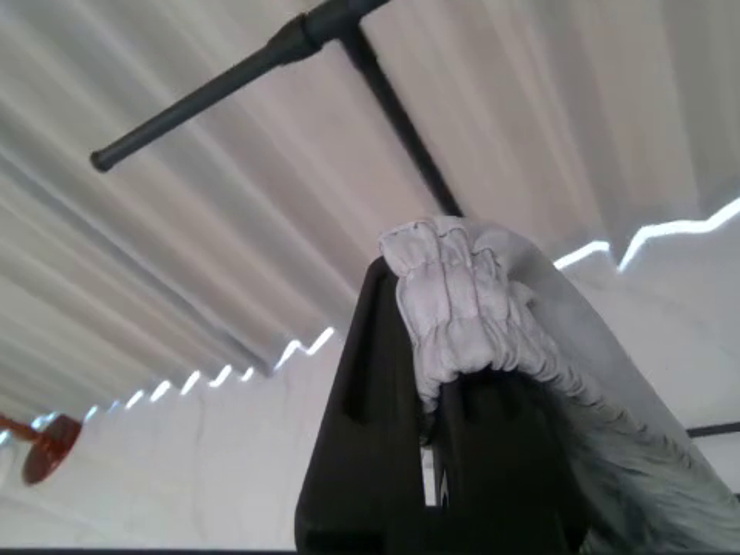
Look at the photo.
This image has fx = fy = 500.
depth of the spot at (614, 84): 1.17 m
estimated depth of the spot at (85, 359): 2.15 m
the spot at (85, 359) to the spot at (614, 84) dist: 2.21 m
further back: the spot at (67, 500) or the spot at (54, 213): the spot at (67, 500)
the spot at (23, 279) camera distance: 1.77 m
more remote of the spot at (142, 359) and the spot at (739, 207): the spot at (142, 359)
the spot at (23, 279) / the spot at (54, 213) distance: 0.42 m
